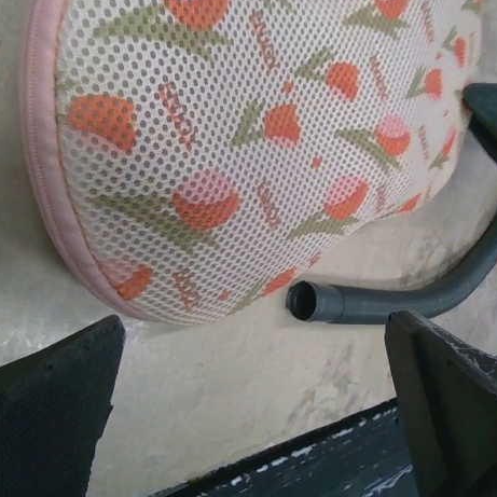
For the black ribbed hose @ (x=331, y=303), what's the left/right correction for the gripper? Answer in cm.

right by 3.5 cm

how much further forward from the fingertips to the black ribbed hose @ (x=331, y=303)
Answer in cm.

8.0 cm

